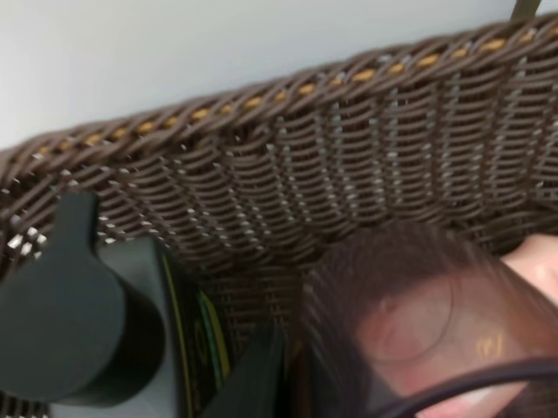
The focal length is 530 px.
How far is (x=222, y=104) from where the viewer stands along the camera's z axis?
0.691ft

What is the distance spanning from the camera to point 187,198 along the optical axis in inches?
9.32

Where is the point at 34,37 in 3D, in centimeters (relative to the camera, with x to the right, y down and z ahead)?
(-13.2, -9.2, 29.0)

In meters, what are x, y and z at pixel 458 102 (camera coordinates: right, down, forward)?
(0.074, -0.043, 0.221)

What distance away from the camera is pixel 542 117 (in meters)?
0.23

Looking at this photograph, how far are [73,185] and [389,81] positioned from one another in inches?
5.40

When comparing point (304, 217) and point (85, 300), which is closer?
point (85, 300)

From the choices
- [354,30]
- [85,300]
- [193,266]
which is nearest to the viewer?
[85,300]

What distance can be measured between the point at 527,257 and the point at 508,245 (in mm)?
28

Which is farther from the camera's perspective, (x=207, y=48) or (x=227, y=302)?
(x=207, y=48)

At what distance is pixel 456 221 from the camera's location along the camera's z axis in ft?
0.87

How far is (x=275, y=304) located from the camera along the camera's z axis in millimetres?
261

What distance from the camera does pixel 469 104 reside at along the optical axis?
0.22 m

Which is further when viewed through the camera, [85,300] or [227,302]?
[227,302]

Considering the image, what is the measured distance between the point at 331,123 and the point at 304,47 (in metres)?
0.10

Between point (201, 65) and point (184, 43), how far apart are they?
0.02m

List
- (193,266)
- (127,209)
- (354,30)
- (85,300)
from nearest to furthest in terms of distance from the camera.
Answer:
(85,300), (127,209), (193,266), (354,30)

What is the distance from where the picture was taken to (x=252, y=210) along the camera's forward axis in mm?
252

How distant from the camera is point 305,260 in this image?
27.0cm

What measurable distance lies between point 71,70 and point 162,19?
0.06 m

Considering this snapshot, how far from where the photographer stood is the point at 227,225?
25.6cm

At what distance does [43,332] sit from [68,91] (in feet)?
0.68

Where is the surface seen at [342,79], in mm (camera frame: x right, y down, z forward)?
(25, -51, 212)
